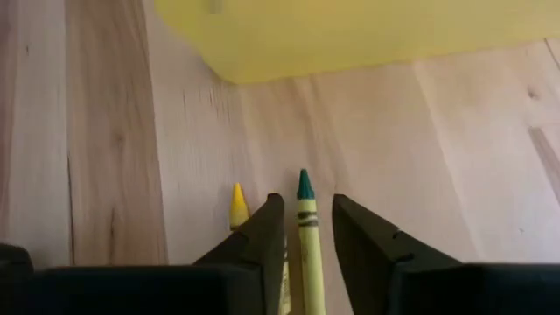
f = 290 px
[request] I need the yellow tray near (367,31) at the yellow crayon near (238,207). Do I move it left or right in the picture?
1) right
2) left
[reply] 2) left
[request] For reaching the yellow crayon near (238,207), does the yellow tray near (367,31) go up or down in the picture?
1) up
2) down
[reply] 2) down
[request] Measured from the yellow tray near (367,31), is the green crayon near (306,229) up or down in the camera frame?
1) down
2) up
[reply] 1) down
